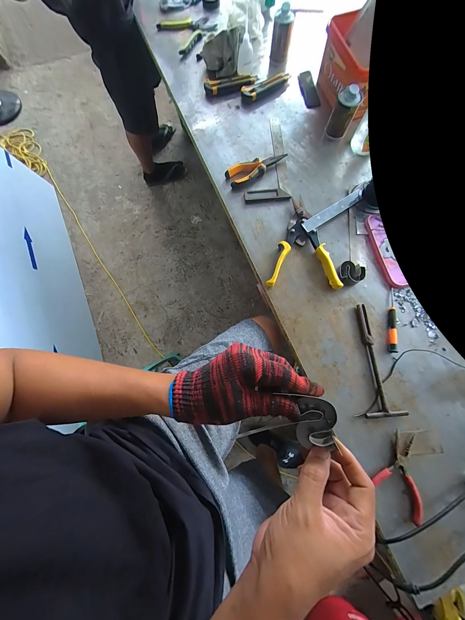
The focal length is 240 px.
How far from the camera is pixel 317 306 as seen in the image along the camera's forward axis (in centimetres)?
51.8

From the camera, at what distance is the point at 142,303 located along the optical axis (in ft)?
4.29

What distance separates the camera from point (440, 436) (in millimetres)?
460

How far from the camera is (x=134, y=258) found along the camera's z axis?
1.36m

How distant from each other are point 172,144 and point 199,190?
358 mm

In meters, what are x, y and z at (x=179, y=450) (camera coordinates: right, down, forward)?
(-0.089, 0.235, 0.400)

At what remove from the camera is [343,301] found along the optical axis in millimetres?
524

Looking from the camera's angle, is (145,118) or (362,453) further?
(145,118)

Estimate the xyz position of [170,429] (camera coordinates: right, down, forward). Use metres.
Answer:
(-0.105, 0.201, 0.403)

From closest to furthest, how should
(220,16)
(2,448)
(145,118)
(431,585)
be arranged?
(2,448) → (431,585) → (220,16) → (145,118)

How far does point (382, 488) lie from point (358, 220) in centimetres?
55.3

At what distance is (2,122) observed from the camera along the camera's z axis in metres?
1.48

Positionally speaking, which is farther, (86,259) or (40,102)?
(40,102)

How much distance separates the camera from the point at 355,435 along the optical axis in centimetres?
45.8

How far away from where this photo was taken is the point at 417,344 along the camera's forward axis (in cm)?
49.6

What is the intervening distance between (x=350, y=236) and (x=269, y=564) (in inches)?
22.82

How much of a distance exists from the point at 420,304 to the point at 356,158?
39.5 centimetres

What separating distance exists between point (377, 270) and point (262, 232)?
275mm

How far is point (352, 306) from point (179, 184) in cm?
135.9

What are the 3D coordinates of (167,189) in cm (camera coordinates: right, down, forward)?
(-39.8, -73.7, 146.5)

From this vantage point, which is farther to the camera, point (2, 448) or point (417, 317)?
point (417, 317)

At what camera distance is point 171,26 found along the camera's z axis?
73.8 centimetres

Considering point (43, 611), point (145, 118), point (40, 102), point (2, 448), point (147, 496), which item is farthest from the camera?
point (40, 102)
